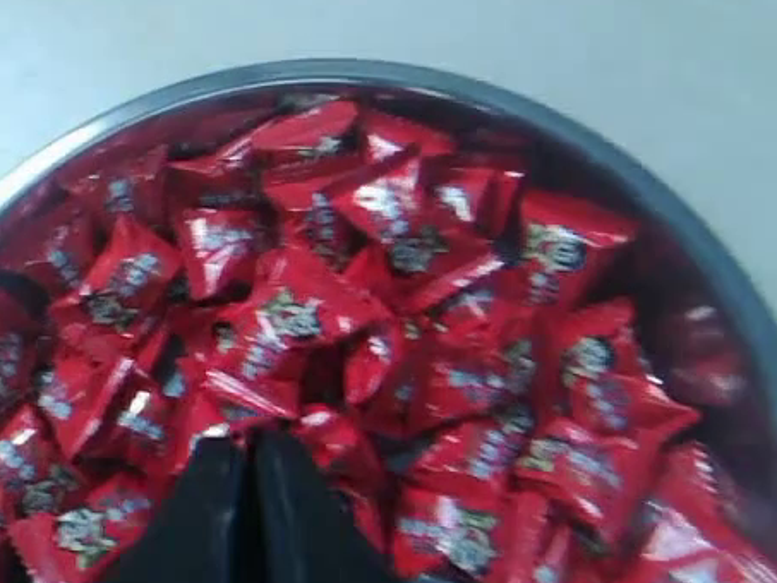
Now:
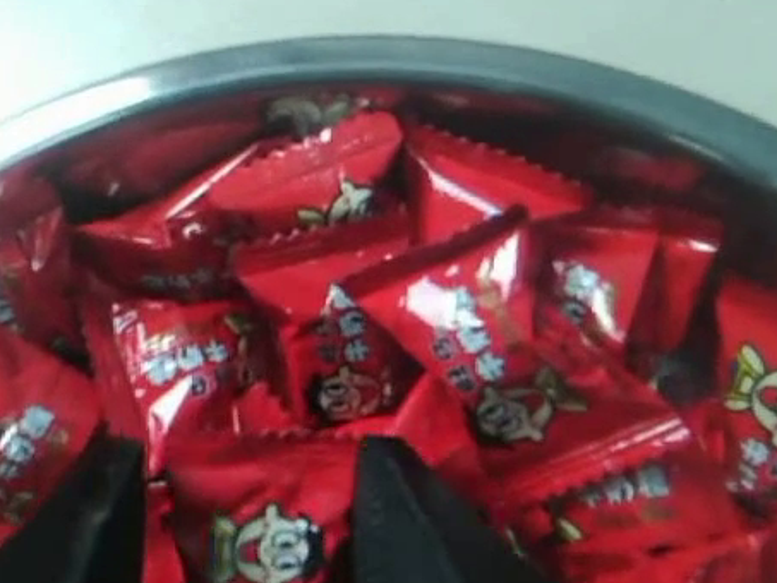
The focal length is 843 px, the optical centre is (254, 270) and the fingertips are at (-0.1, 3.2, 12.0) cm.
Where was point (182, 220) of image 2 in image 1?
[228, 160]
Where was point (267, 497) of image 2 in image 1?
[280, 291]
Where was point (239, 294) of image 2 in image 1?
[258, 206]
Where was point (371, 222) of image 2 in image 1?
[338, 158]
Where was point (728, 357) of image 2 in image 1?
[525, 229]
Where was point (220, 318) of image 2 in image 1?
[247, 218]
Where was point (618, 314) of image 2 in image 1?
[470, 209]
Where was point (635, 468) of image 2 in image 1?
[474, 287]
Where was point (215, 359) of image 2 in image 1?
[245, 238]
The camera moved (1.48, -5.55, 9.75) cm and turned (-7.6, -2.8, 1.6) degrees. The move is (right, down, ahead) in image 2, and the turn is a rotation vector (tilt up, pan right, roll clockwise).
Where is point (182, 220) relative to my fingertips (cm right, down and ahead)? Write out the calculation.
In image 1: (228, 160)
Lens distortion: small
Corrected for the turn = (228, 160) rotated by (7.6, 2.8, -1.6) degrees = (264, 44)
Shift in y = 44 - 220 = -176 px
Pixels from centre = 44 - 270 = -226 px
Depth = (focal length * move down - pixels from centre * move ahead) / shift = (843 * (-5.55) - (-226) * 9.75) / (-176) = (-4678.65 - (-2203.5)) / (-176) = -2475.15 / (-176) = 14.1 cm
Right of the camera = (x - centre x) * depth / focal length = (182 - 254) * 14.1 / 843 = -1.2 cm
Down from the camera = (y - centre y) * depth / focal length = (220 - 270) * 14.1 / 843 = -0.8 cm
Offset = (right, down, depth) - fingertips = (-1.2, -0.8, 14.1) - (-0.1, 3.2, 12.0) = (-1.1, -4.0, 2.1) cm
Would the fingertips close on that exact spot? no
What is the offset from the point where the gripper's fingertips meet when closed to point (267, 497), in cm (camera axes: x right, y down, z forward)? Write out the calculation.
In image 1: (280, 291)
Lens distortion: small
Corrected for the turn = (280, 291) rotated by (7.6, 2.8, -1.6) degrees = (321, 177)
Shift in y = 177 - 497 = -320 px
Pixels from centre = 177 - 270 = -93 px
Depth = (focal length * move down - pixels from centre * move ahead) / shift = (843 * (-5.55) - (-93) * 9.75) / (-320) = (-4678.65 - (-906.75)) / (-320) = -3771.9 / (-320) = 11.8 cm
Right of the camera = (x - centre x) * depth / focal length = (267 - 254) * 11.8 / 843 = 0.2 cm
Down from the camera = (y - centre y) * depth / focal length = (497 - 270) * 11.8 / 843 = 3.2 cm
Offset = (right, down, depth) - fingertips = (0.2, 3.2, 11.8) - (-0.1, 3.2, 12.0) = (0.3, 0.0, -0.2) cm
Would the fingertips close on that exact spot? yes
